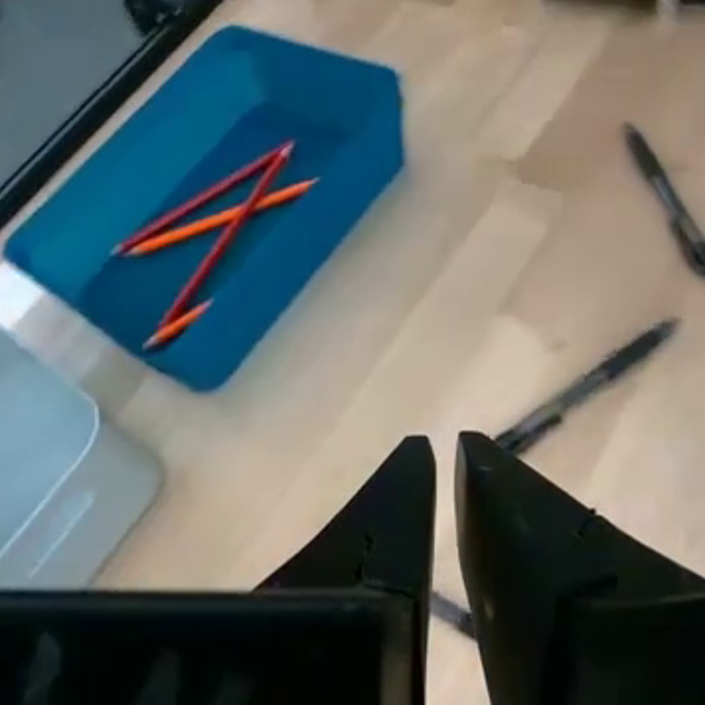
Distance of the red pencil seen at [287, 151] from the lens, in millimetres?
494 mm
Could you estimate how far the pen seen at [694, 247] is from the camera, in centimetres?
38.4 cm
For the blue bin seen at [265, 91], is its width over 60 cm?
no
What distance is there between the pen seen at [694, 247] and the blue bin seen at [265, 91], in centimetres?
36.3 cm
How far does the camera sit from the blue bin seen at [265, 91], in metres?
0.543 m
